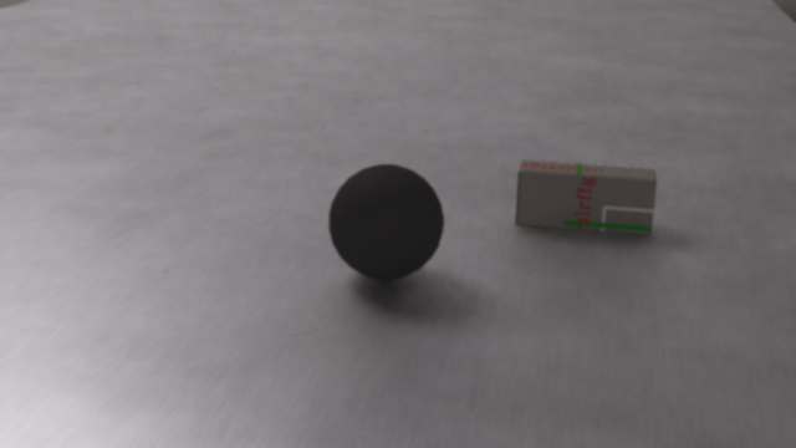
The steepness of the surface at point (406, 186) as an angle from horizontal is 35°.
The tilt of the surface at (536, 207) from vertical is 0°.
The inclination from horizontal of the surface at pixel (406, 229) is 78°.
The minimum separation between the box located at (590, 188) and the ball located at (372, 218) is 6.0 cm.
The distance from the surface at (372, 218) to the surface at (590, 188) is 11.7 cm.
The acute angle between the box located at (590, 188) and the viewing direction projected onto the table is 81°.
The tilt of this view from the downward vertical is 71°.
